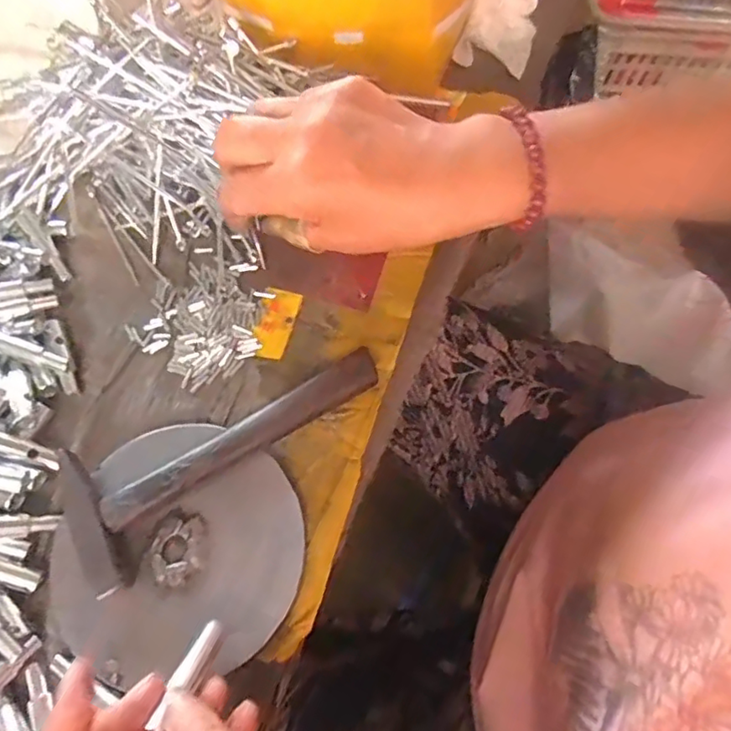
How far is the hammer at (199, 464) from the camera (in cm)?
30.6
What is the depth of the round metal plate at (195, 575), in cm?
29.0
